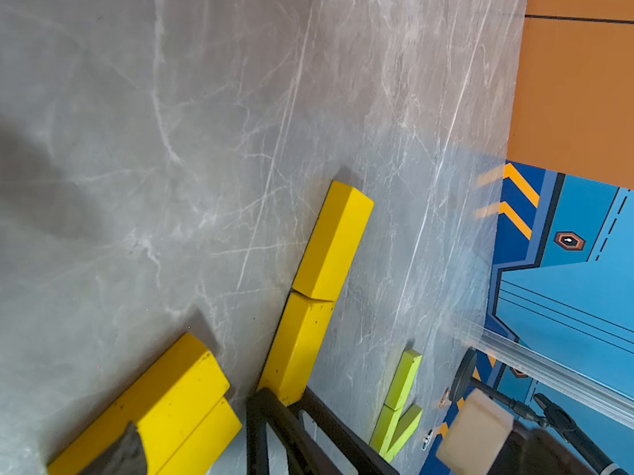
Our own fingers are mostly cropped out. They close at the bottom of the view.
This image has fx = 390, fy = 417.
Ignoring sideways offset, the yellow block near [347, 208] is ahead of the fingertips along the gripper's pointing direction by 5.1 in.
